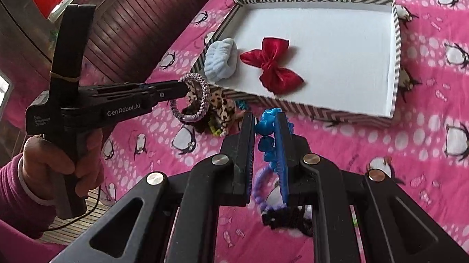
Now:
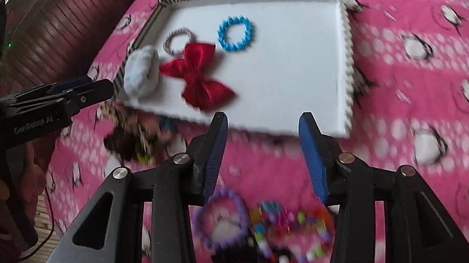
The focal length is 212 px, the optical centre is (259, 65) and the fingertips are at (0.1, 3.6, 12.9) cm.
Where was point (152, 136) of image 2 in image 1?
[231, 110]
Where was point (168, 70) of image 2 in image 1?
[247, 58]
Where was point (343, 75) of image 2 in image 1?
[393, 73]
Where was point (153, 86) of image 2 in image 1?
[232, 71]
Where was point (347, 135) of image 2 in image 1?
[391, 122]
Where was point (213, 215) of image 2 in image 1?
[272, 182]
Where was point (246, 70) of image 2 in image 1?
[314, 63]
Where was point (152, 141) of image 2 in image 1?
[231, 113]
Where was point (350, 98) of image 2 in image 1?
[396, 91]
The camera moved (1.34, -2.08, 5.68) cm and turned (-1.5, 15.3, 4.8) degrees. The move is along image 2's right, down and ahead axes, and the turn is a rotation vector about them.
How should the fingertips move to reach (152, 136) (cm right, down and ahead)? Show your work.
Match in image 1: (231, 110)
Lens distortion: too large to triangulate
Depth by eye ≈ 20.8 cm
Right of the camera ≈ -12.2 cm
Down from the camera ≈ 8.2 cm
From the fingertips = (right, down, depth) − fingertips = (-12.2, 8.2, 20.8) − (0.1, 3.6, 12.9) = (-12.3, 4.6, 7.9) cm
If I closed now, would that point be between the fingertips? no
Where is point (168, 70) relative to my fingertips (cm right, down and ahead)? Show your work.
Match in image 1: (247, 58)
Lens distortion: too large to triangulate
Depth by eye ≈ 26.6 cm
Right of the camera ≈ -12.3 cm
Down from the camera ≈ 0.7 cm
From the fingertips = (right, down, depth) − fingertips = (-12.3, 0.7, 26.6) − (0.1, 3.6, 12.9) = (-12.4, -2.9, 13.7) cm
If I closed now, would that point be between the fingertips? no
